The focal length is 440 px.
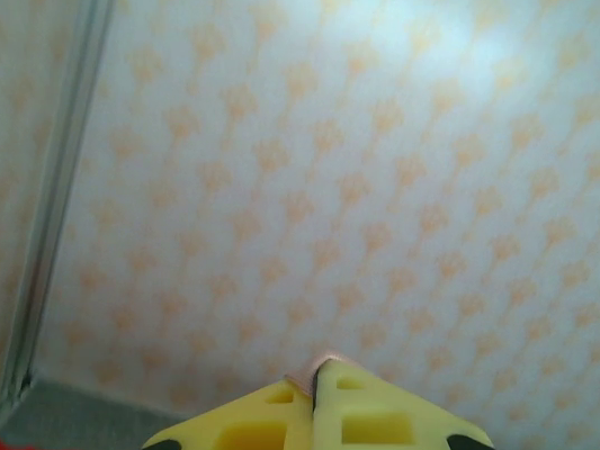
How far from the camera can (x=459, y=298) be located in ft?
2.567

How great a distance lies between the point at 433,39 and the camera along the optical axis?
63.0 centimetres

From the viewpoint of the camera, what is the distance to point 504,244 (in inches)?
29.38

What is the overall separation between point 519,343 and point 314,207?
0.472m

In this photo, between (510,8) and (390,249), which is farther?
(390,249)

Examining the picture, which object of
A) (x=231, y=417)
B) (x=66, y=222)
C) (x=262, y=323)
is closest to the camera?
(x=231, y=417)

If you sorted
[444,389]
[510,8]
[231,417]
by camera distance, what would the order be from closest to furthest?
[231,417], [510,8], [444,389]

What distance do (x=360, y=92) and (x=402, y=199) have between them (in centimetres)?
18.4

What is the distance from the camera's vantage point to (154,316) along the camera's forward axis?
79.0 centimetres

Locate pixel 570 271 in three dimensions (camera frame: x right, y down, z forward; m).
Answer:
(0.476, 0.082, 0.766)

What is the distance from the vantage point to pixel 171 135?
677mm

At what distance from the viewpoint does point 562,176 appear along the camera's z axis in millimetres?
704

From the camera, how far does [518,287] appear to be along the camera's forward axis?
30.55 inches

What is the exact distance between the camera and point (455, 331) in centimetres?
80.6

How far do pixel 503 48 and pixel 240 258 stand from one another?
0.520 metres

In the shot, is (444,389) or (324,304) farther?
(444,389)

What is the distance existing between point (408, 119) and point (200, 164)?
0.327 metres

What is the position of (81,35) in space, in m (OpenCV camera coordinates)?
(-0.292, -0.254, 0.592)

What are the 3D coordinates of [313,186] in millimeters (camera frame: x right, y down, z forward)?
(22, -62, 708)

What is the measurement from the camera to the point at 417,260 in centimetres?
75.6

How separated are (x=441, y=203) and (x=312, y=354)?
361 mm

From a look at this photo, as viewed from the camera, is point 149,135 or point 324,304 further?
point 324,304

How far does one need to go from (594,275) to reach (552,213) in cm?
15.5
